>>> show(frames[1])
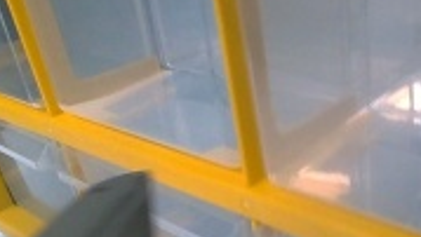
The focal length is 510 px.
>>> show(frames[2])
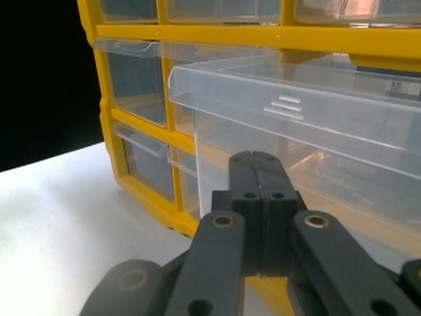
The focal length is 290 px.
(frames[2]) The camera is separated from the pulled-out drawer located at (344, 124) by 83 millimeters.
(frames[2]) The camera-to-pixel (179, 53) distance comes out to 225 millimeters.
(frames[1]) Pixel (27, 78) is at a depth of 253 millimeters.
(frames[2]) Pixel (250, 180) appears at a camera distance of 94 millimeters.
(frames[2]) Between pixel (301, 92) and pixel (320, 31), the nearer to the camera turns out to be pixel (301, 92).
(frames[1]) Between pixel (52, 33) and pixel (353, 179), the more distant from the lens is pixel (52, 33).
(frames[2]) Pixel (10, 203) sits 397 millimeters from the camera.
